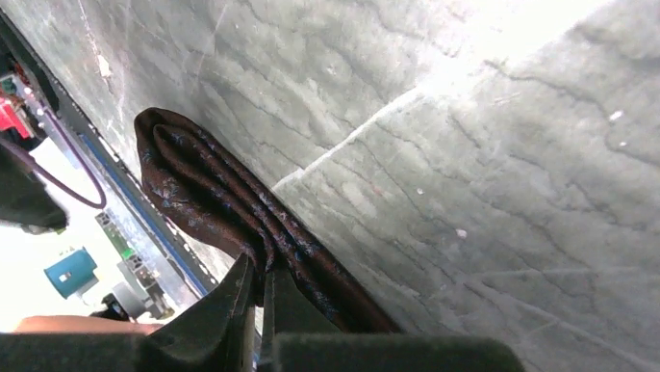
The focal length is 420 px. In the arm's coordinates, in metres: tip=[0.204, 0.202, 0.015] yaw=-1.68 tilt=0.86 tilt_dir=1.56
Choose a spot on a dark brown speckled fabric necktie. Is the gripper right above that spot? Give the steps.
Dark brown speckled fabric necktie: pixel (204, 190)
Going straight down, the gripper lands at: (280, 249)
Gap right in the picture ≈ -0.027 m
Gap up in the picture ≈ 0.018 m
Picture right, in the arm's axes = (cos(yaw), sin(yaw)) = (cos(-1.68), sin(-1.68)) = (-0.109, -0.994)
Picture up, in the arm's axes = (-sin(yaw), cos(yaw)) = (0.994, -0.109)
Move = gap right × picture right + gap up × picture up = -0.027 × (-0.109, -0.994) + 0.018 × (0.994, -0.109) = (0.021, 0.025) m
New position = tip + move = (0.204, 0.202) + (0.021, 0.025) = (0.225, 0.227) m
Distance to move = √(0.021² + 0.025²) = 0.033 m
Lined up (within 0.02 m)? 0.033 ≥ 0.02, so no
